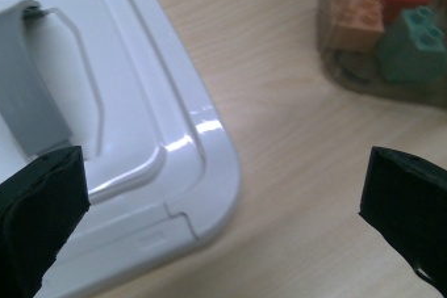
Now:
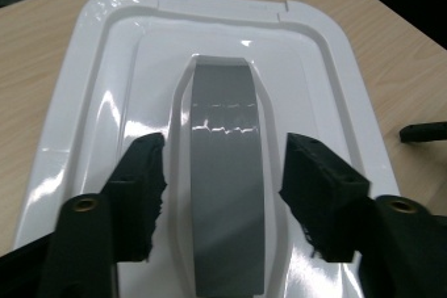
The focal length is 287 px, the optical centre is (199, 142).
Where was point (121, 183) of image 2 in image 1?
on the gripper
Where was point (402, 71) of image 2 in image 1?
out of view
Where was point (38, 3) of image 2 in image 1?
out of view
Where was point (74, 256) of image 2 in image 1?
on the gripper
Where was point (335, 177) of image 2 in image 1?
on the gripper
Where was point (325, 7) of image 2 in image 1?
out of view
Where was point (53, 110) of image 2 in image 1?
out of view
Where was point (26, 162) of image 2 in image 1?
out of view
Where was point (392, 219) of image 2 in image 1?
on the gripper
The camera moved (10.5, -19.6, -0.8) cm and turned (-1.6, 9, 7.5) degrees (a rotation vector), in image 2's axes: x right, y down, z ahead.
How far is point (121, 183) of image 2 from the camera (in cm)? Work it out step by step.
Same point in image 1: it moves with the camera, so can't triangulate
Estimated depth ≈ 7.5 cm
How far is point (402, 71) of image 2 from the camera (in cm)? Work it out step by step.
Same point in image 1: out of view, so can't triangulate
Estimated depth ≈ 36.4 cm
